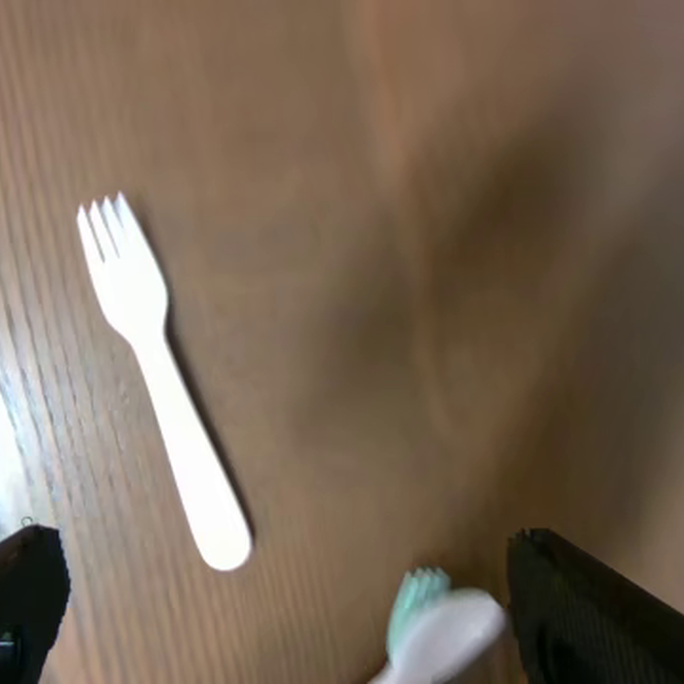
Turning the picture 90 degrees anticlockwise into portrait, which half would hold the white handle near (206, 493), the bottom or top?
=> bottom
If a hook dragged the white handle horizontally until it lined up with the picture's centre, would it move left or right?
=> right
